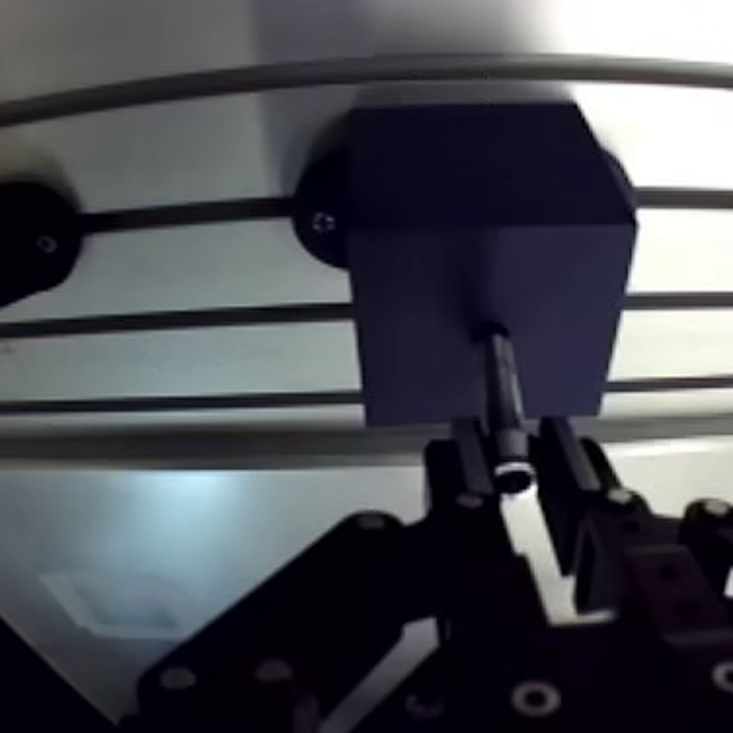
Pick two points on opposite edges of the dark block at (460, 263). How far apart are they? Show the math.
True span ≈ 7.3 cm
Edge pixels: (350, 267), (630, 257)
Span in pixels = √((630 − 350)² + (267 − 257)²) = 280 px
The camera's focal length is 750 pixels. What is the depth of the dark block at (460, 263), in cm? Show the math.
Depth = focal length × true span ÷ span in pixels = 750 × 7.3 ÷ 280 = 19.6 cm
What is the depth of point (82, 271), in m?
0.276
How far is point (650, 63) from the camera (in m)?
0.221
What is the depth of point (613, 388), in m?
0.328
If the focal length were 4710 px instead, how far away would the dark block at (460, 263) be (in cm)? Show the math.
Depth = focal length × true span ÷ span in pixels = 4710 × 7.3 ÷ 280 = 122.8 cm
